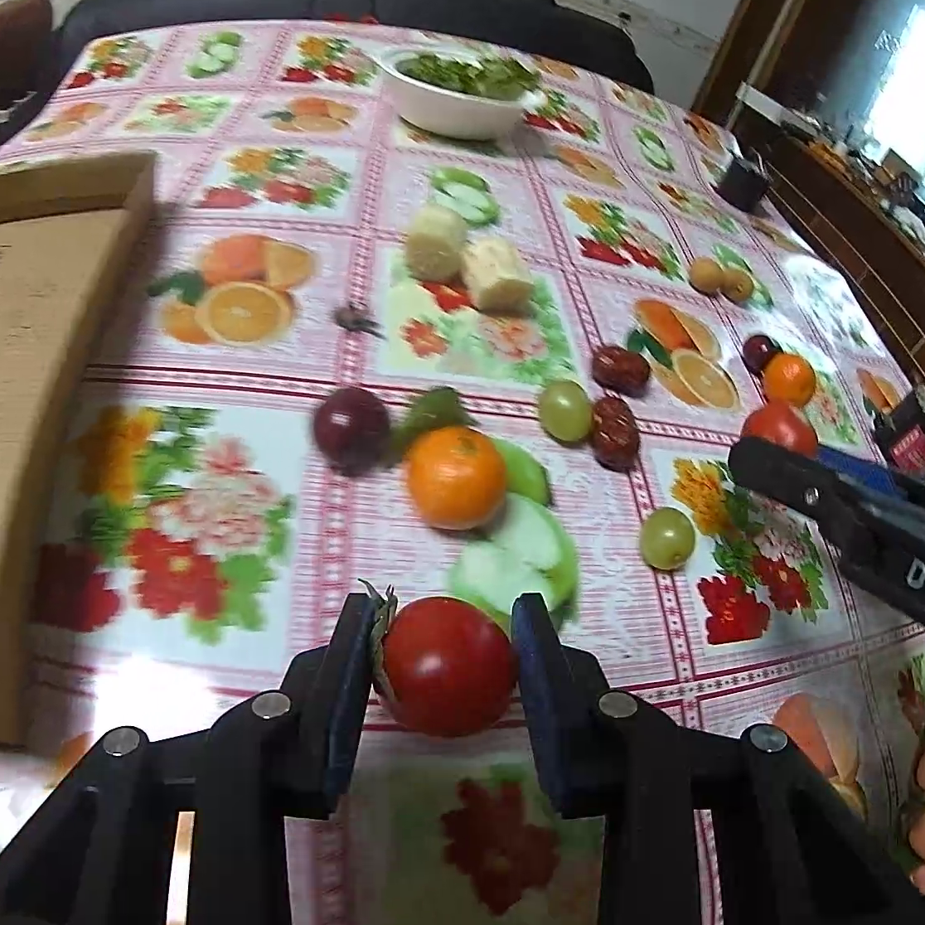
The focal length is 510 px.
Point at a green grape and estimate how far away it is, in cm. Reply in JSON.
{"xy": [562, 406], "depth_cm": 19.9}
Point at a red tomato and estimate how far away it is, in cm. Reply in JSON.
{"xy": [452, 667], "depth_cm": 10.0}
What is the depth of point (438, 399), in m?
0.170
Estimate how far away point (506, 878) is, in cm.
11.2
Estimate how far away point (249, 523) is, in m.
0.161
